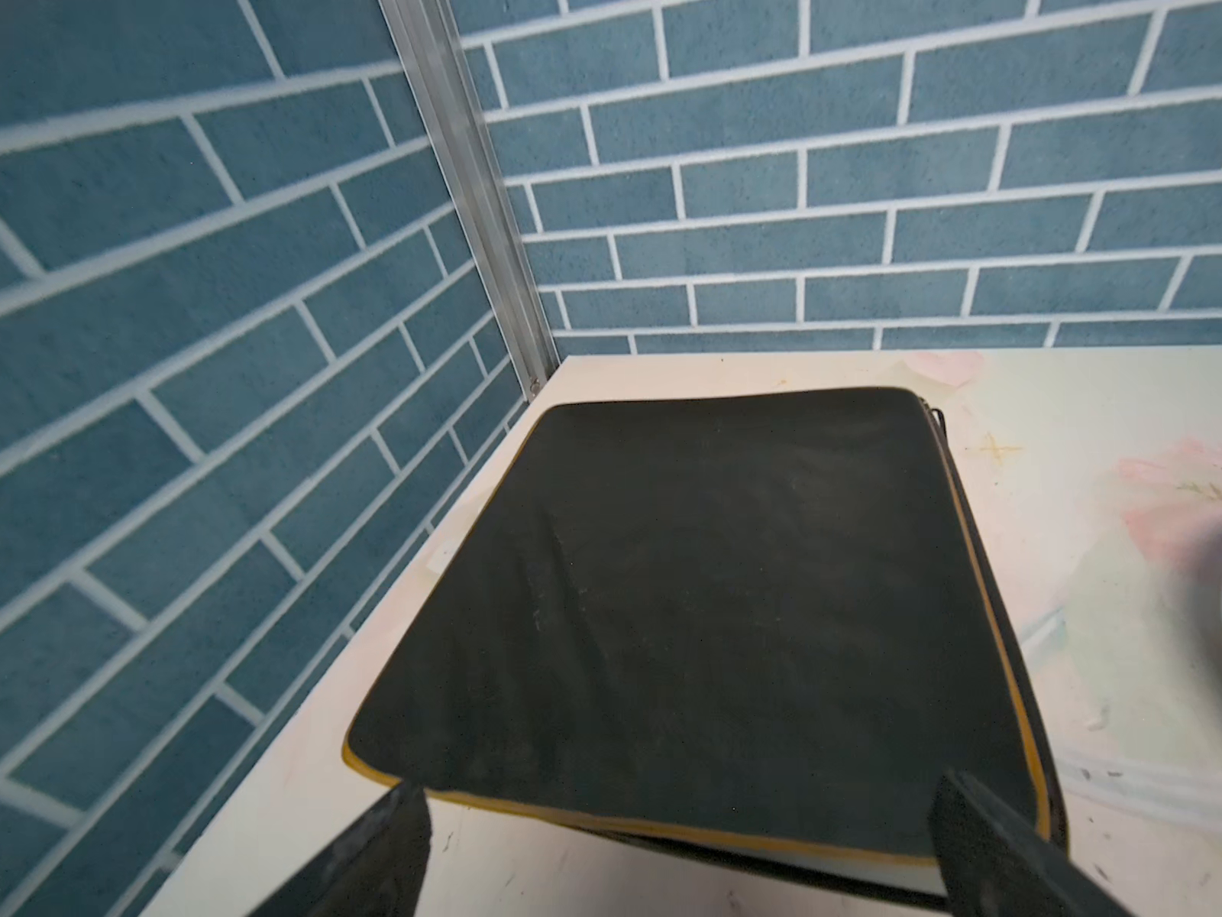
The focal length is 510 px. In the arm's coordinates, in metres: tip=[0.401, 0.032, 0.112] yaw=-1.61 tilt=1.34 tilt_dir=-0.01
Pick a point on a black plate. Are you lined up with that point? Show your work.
Black plate: pixel (719, 594)
Where the gripper would land if it went straight down: below the picture
Offset right in the picture ≈ 0.011 m
Offset up in the picture ≈ 0.089 m
Picture right, in the arm's axes = (cos(yaw), sin(yaw)) = (cos(-1.61), sin(-1.61)) = (-0.039, -0.999)
Picture up, in the arm's axes = (-sin(yaw), cos(yaw)) = (0.999, -0.039)
Move = offset right × picture right + offset up × picture up = 0.011 × (-0.039, -0.999) + 0.089 × (0.999, -0.039) = (0.088, -0.014) m
New position = tip + move = (0.401, 0.032) + (0.088, -0.014) = (0.489, 0.018) m
Distance to move = √(0.088² + (-0.014)²) = 0.089 m
Lined up (within 0.02 m)? 0.089 ≥ 0.02, so no
